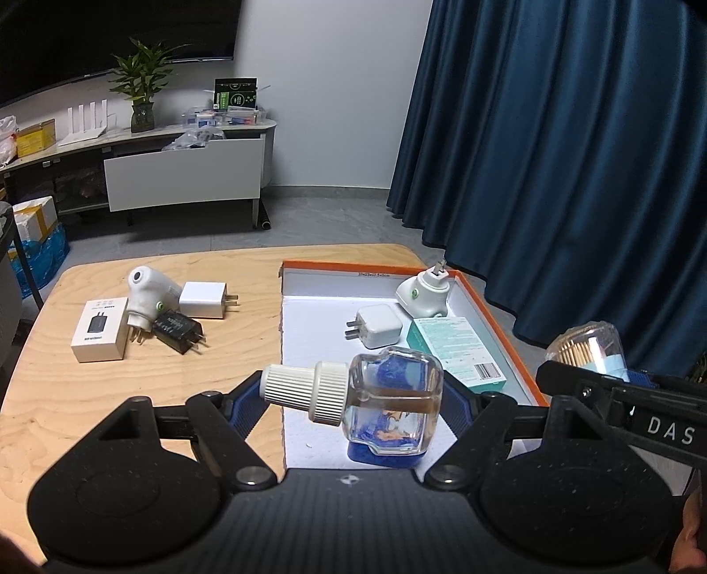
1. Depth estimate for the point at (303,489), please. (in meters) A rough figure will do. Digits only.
0.05
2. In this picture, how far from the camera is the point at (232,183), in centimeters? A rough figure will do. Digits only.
108
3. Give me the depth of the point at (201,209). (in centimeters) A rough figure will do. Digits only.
143
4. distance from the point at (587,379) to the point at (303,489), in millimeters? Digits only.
135
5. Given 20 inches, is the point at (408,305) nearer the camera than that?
Yes.
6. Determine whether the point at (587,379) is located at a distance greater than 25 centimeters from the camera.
No.
